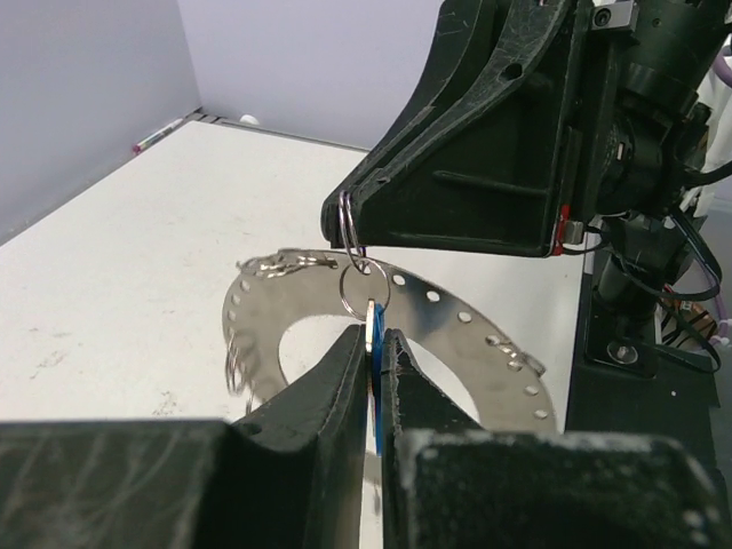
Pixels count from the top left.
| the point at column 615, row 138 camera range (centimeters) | 21.3 |
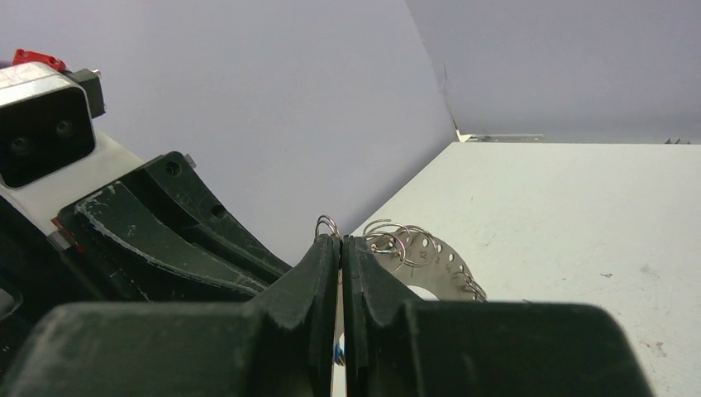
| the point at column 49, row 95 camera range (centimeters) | 14.8 |
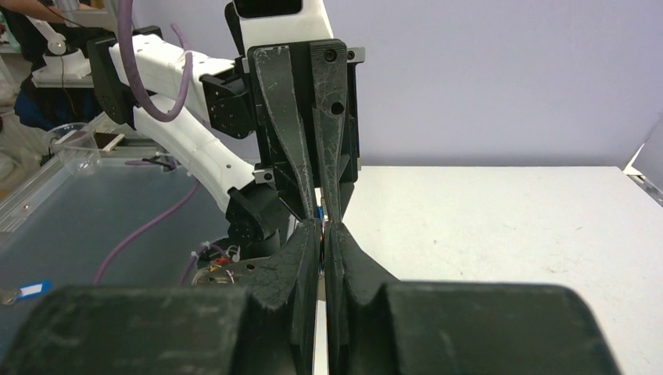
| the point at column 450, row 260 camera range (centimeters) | 54.9 |
